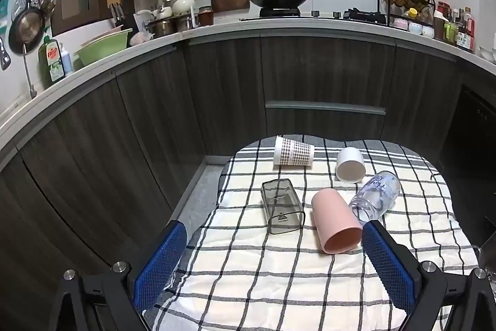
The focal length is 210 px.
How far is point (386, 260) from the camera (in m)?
0.078
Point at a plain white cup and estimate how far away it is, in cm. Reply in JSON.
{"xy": [350, 163], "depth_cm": 44.1}
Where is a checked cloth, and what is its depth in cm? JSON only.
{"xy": [254, 302], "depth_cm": 27.5}
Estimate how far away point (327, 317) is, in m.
0.248
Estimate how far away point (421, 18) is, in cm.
81.3
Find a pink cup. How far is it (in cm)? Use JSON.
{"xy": [338, 229], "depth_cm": 30.3}
